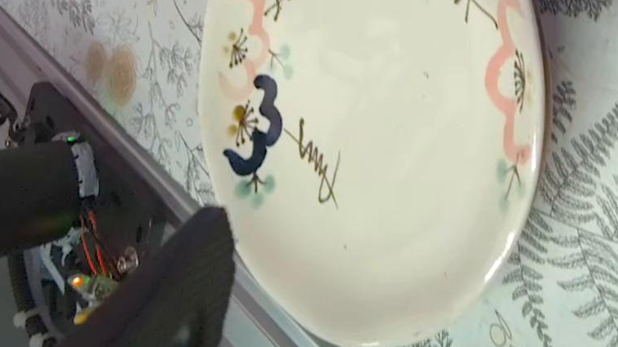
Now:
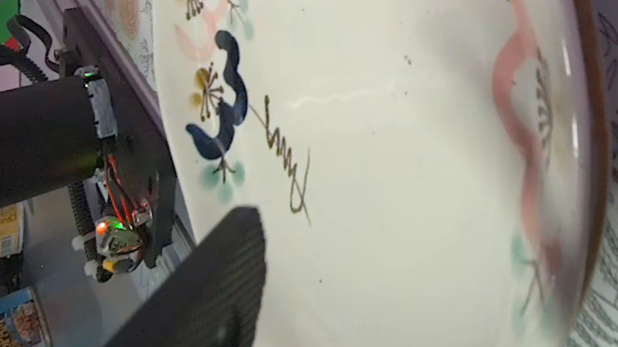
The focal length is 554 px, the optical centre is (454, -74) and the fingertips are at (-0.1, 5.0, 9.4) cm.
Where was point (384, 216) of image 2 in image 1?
[401, 185]
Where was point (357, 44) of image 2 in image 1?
[385, 70]
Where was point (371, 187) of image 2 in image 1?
[392, 167]
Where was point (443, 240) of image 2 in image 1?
[447, 187]
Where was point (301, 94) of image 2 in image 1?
[335, 112]
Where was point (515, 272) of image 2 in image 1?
[499, 179]
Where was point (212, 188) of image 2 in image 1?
[245, 197]
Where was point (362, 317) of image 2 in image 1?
[384, 258]
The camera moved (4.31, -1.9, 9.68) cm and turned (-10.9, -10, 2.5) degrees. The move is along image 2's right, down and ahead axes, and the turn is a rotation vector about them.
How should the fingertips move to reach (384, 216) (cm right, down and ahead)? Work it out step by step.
Match in image 1: (401, 185)
Lens distortion: small
Without the rotation = (401, 185) rotated by (10.9, 10, -2.5) degrees = (507, 65)
Parallax in y = 65 - 216 = -151 px
Pixels from centre = 65 - (-74) = 139 px
Depth = (focal length * move down - pixels from centre * move ahead) / parallax = (554 * (-1.9) - 139 * 9.68) / (-151) = (-1052.6 - 1345.52) / (-151) = -2398.12 / (-151) = 15.9 cm
Right of the camera: about -2.0 cm
Down from the camera: about 7.8 cm
Offset = (right, down, depth) - fingertips = (-2.0, 7.8, 15.9) - (-0.1, 5.0, 9.4) = (-1.9, 2.8, 6.5) cm
Between the fingers? no
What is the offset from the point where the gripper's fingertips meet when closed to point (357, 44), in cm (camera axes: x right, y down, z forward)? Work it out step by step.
Match in image 1: (385, 70)
Lens distortion: small
Without the rotation = (385, 70) rotated by (10.9, 10, -2.5) degrees = (487, -38)
Parallax in x = 487 - 357 = 130 px
Pixels from centre = 487 - 454 = 33 px
Depth = (focal length * move right - pixels from centre * move ahead) / parallax = (554 * 4.31 - 33 * 9.68) / 130 = (2387.74 - 319.44) / 130 = 2068.3 / 130 = 15.9 cm
Right of the camera: about -2.8 cm
Down from the camera: about 3.2 cm
Offset = (right, down, depth) - fingertips = (-2.8, 3.2, 15.9) - (-0.1, 5.0, 9.4) = (-2.7, -1.8, 6.5) cm
Between the fingers? no
